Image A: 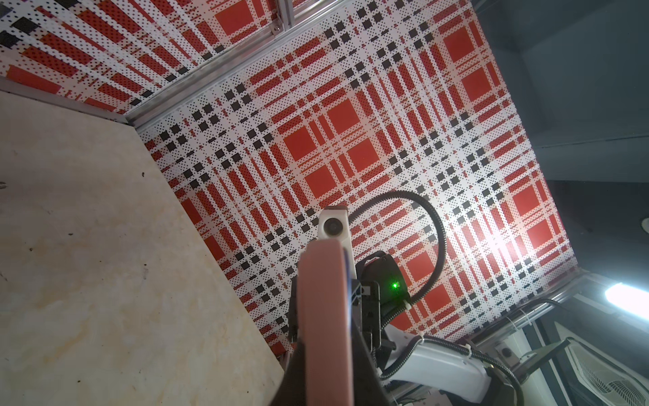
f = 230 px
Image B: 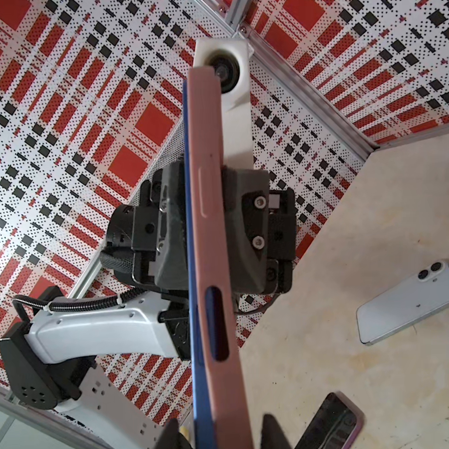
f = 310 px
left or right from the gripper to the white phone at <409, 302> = right
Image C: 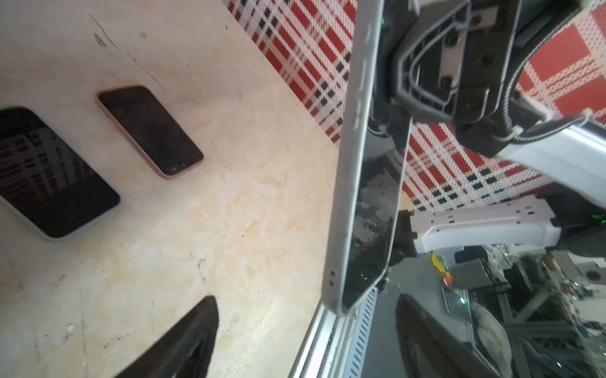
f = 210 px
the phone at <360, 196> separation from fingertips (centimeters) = 5.3
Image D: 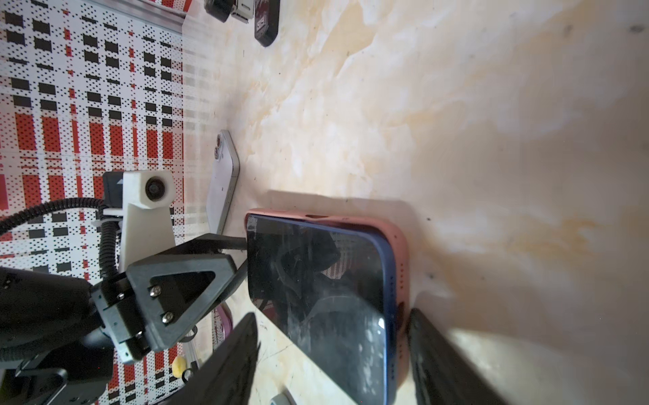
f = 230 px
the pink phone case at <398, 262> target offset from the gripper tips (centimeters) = right: 2.9, then up: 2.5, then forward: 0.9
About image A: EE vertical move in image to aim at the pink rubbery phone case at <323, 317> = up
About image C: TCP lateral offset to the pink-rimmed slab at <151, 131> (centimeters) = left: 23.5
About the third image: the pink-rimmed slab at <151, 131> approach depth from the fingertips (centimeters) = 26.7
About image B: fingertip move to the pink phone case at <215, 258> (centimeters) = right: 0.1, then up: 4.6, then forward: 2.1
